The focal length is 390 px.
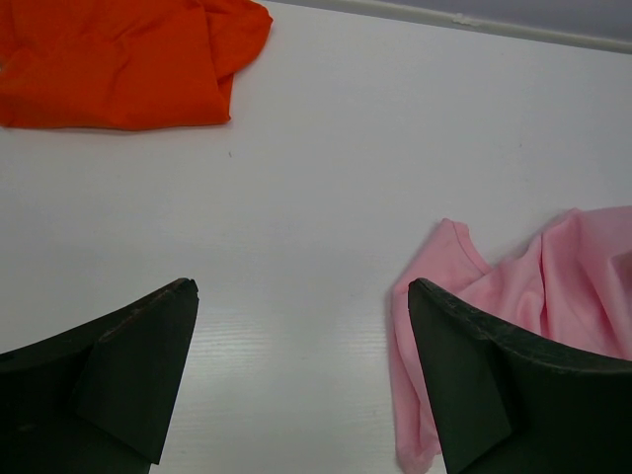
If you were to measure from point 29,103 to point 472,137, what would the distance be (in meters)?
0.49

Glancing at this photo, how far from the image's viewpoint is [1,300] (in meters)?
0.34

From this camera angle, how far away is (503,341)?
8.3 centimetres

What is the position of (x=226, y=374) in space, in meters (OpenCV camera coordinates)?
(-0.083, 0.119, 0.346)

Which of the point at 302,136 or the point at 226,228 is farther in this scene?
the point at 302,136

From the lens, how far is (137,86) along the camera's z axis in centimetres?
40.4

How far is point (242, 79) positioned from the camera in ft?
1.51

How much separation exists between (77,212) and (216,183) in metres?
0.14

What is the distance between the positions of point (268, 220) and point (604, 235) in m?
0.35

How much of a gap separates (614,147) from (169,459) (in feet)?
2.11

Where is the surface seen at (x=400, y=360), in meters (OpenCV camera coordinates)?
(0.079, 0.115, 0.375)

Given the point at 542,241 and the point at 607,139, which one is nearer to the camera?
the point at 542,241

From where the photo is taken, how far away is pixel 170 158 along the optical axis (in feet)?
1.35

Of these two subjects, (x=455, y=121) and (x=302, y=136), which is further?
(x=455, y=121)

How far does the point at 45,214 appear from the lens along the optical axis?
0.37 metres

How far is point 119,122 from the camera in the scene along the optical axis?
397 mm

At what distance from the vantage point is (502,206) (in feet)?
1.50
